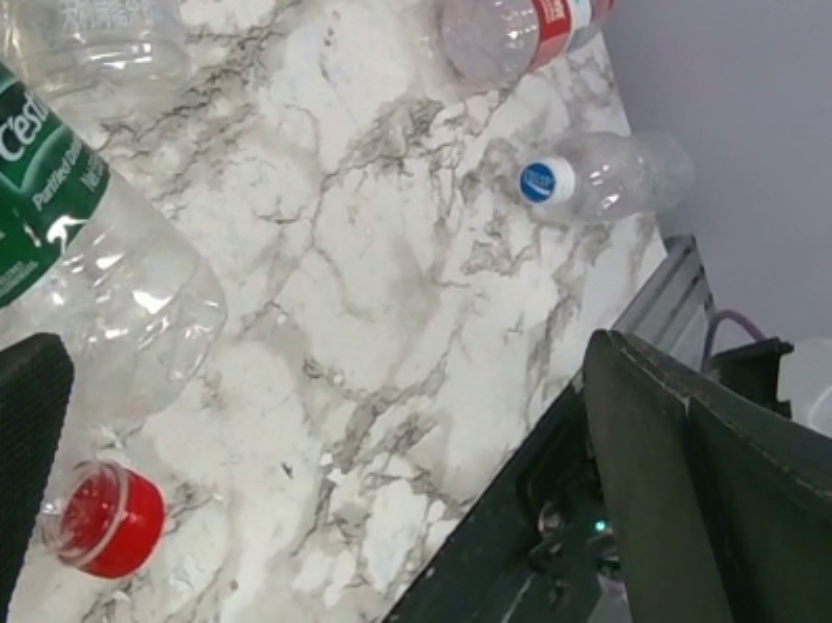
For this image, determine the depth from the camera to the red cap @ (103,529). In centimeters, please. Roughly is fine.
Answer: I'd estimate 26 cm.
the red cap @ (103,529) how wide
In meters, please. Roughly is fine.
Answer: About 0.03 m across.
